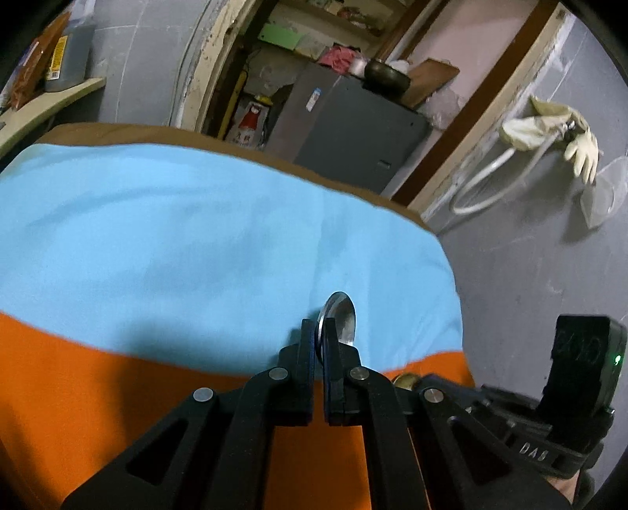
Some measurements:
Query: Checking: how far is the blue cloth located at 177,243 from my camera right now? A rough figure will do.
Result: 0.12 metres
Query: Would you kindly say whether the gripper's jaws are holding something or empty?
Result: Holding a shiny metal object
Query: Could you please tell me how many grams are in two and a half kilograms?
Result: 2,500 grams
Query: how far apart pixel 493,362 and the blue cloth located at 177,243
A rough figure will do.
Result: 0.77 metres
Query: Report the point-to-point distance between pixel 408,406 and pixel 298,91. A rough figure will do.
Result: 1.24 metres
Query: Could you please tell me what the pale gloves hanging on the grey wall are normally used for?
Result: They are normally worn to protect the hands.
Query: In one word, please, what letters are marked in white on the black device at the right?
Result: DAS
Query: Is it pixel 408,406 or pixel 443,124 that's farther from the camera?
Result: Pixel 443,124
